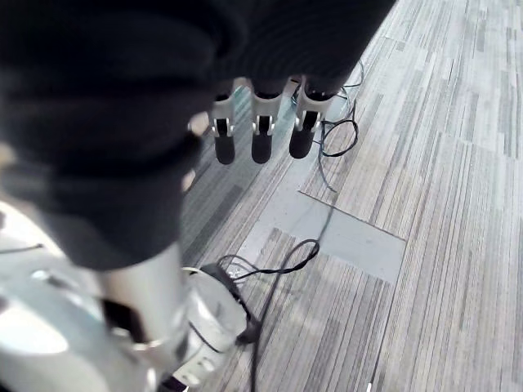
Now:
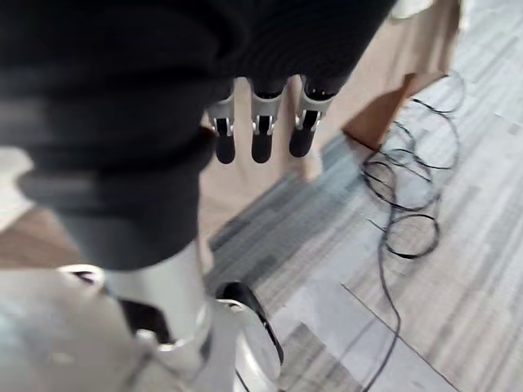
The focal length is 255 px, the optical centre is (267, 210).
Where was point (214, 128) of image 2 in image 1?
on the gripper
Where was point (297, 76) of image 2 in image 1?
on the gripper
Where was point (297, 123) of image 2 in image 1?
on the gripper
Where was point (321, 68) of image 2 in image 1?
on the gripper
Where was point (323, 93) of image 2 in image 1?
on the gripper
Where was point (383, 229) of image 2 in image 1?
on the gripper
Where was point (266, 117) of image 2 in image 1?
on the gripper
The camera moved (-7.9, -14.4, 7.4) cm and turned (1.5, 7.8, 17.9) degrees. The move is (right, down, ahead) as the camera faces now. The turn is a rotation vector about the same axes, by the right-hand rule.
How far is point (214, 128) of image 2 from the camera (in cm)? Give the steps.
Same point in image 1: it moves with the camera, so can't triangulate
Estimated depth ~ 15.6 cm
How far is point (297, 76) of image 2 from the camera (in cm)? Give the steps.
Same point in image 1: it moves with the camera, so can't triangulate
Estimated depth ~ 6.8 cm
